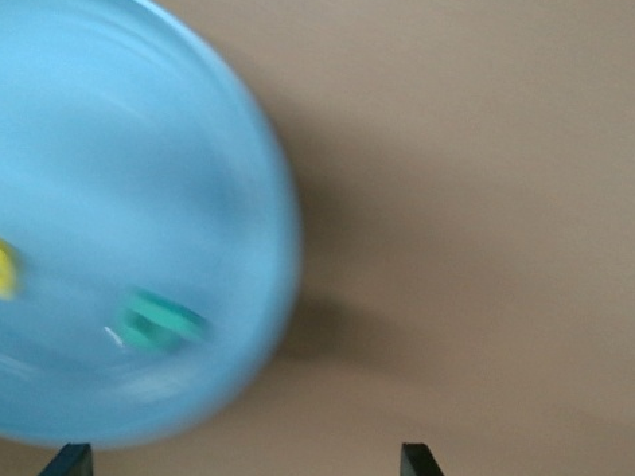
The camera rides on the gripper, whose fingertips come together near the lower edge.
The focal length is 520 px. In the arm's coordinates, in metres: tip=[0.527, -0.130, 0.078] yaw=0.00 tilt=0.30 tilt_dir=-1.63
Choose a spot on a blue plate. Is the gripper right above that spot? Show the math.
Blue plate: pixel (50, 90)
Spot straight below the gripper: (259, 348)
Error right in the picture ≈ -0.079 m
Error up in the picture ≈ 0.104 m
Picture right, in the arm's axes = (cos(yaw), sin(yaw)) = (cos(0.00), sin(0.00)) = (1.000, 0.000)
Picture up, in the arm's axes = (-sin(yaw), cos(yaw)) = (0.000, 1.000)
Move = error right × picture right + error up × picture up = -0.079 × (1.000, 0.000) + 0.104 × (0.000, 1.000) = (-0.079, 0.104) m
Goal = tip + move = (0.527, -0.130) + (-0.079, 0.104) = (0.448, -0.026) m
Distance to move = √((-0.079)² + 0.104²) = 0.131 m
Lined up (within 0.02 m)? 0.131 ≥ 0.02, so no
